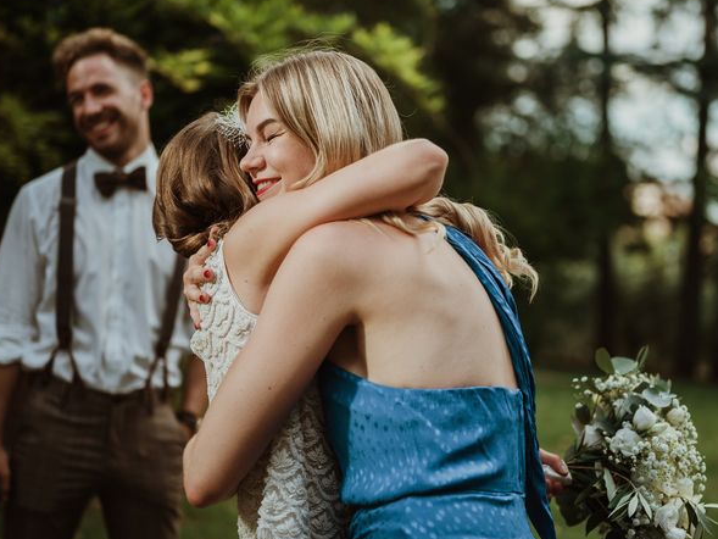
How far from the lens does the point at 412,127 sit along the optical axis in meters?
12.1

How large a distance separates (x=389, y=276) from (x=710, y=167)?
20681mm

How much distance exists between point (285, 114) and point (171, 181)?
434 millimetres

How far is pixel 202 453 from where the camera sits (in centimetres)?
176

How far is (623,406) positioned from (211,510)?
5522 mm

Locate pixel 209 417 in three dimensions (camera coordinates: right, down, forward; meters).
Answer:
(-0.29, 0.29, 1.75)

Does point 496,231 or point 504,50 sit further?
point 504,50

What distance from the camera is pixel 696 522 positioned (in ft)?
8.17

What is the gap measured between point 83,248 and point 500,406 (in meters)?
2.23

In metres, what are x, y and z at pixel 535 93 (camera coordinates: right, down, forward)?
(4.31, -4.29, 21.98)

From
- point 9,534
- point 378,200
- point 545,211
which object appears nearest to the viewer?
point 378,200

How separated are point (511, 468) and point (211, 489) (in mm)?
597

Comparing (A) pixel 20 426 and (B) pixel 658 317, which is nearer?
(A) pixel 20 426

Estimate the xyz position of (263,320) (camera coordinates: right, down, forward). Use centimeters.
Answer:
(-18, 10, 169)

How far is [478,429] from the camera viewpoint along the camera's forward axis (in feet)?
5.64

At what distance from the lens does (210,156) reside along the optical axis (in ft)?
7.20

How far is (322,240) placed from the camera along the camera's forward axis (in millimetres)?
1690

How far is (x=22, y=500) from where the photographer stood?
11.0 feet

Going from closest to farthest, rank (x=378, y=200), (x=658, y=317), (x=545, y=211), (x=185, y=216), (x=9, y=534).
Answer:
(x=378, y=200)
(x=185, y=216)
(x=9, y=534)
(x=545, y=211)
(x=658, y=317)

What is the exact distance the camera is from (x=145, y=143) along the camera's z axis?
152 inches

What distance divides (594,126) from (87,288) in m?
19.2

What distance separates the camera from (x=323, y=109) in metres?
1.88

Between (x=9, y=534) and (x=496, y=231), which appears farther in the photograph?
(x=9, y=534)
